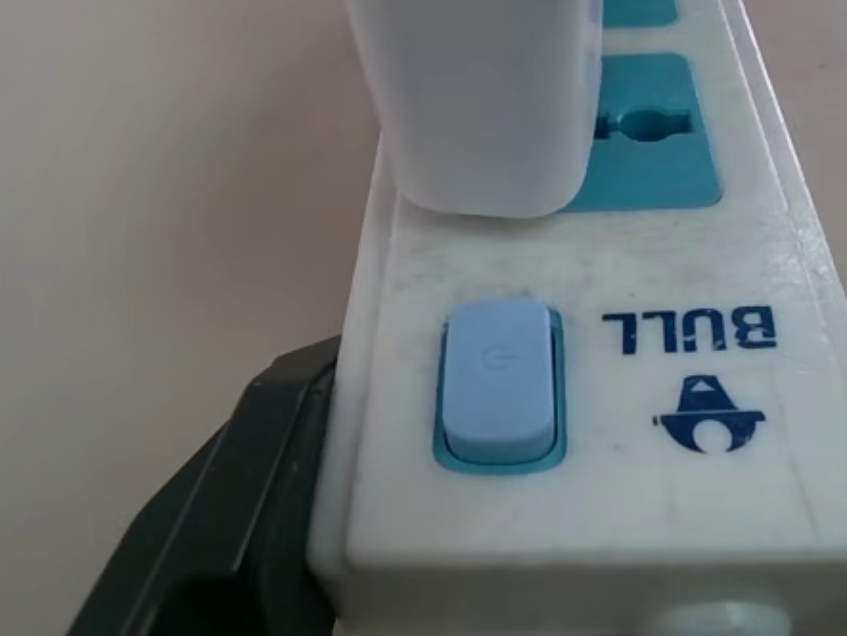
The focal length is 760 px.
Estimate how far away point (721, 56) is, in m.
0.11
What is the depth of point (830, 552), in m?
0.07
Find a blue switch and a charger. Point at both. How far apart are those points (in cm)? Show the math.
Blue switch: pixel (501, 384), depth ≈ 7.4 cm
Charger: pixel (474, 14), depth ≈ 6.7 cm
Difference across the image ≈ 3.4 cm
Depth difference = 7.4 − 6.7 = 0.7 cm
Distance = √(difference across the image² + depth difference²) = √(3.4² + 0.7²) = 3.5 cm
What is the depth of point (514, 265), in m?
0.09
